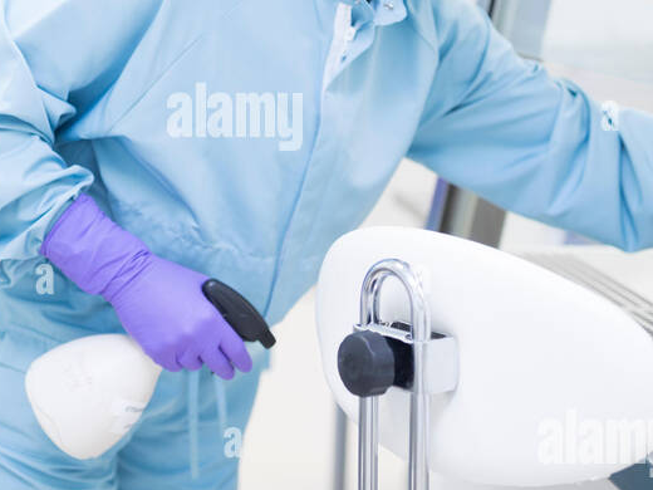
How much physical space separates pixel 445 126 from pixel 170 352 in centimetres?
57

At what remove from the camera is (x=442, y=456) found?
3.93 ft

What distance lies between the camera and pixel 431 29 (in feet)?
5.47

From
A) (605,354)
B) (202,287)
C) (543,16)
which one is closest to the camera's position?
(605,354)

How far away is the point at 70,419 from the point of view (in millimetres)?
1429

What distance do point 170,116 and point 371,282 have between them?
44cm

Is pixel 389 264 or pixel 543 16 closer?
pixel 389 264

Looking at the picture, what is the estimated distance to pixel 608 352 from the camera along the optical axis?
1080mm

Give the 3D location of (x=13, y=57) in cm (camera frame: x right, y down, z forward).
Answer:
(-34, -21, 144)

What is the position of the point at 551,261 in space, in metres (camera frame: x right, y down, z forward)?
(0.36, 0.03, 2.15)

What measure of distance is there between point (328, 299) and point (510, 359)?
8.6 inches

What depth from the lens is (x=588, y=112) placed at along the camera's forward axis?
1809 mm

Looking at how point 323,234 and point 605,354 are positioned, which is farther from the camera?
point 323,234

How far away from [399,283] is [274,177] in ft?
1.29

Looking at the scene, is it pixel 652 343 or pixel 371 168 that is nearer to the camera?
pixel 652 343

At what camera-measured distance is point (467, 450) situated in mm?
1168

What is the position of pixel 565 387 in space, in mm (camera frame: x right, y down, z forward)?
(191, 113, 1093)

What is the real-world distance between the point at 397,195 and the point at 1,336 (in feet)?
5.20

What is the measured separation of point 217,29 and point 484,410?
59cm

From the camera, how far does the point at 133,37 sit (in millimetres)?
1491

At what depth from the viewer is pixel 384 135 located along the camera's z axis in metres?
1.63

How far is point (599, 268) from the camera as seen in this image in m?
2.11

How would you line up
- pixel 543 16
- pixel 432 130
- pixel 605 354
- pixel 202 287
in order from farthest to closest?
pixel 543 16 > pixel 432 130 > pixel 202 287 > pixel 605 354
